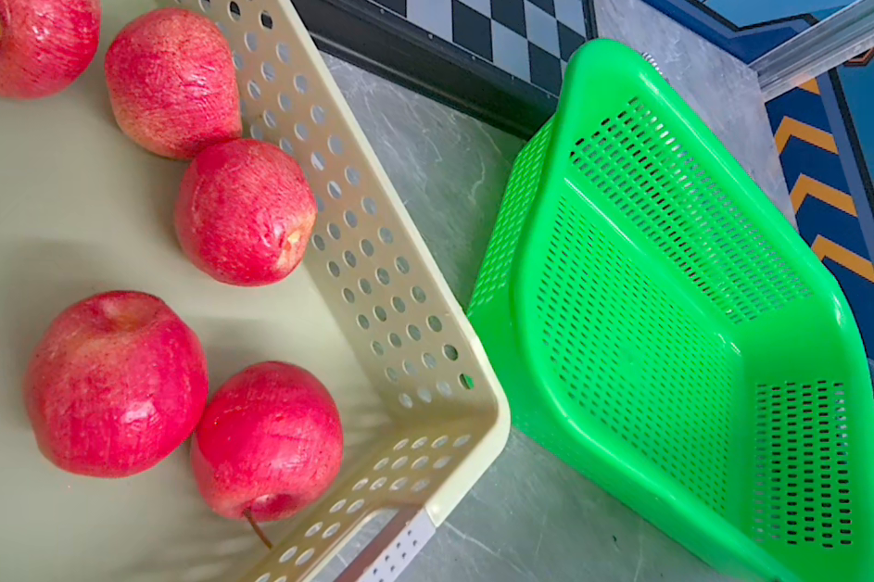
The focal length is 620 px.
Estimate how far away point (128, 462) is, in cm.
21.8
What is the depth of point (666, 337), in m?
0.523
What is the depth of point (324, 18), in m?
0.367
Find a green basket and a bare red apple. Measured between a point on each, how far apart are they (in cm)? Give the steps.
Green basket: pixel (662, 316), depth ≈ 52.8 cm
Bare red apple: pixel (266, 455), depth ≈ 23.9 cm
Gap across the image ≈ 25.0 cm
Depth gap = 52.8 - 23.9 = 28.9 cm
Total distance = √(gap across the image² + depth gap²) = √(25.0² + 28.9²) = 38.2 cm
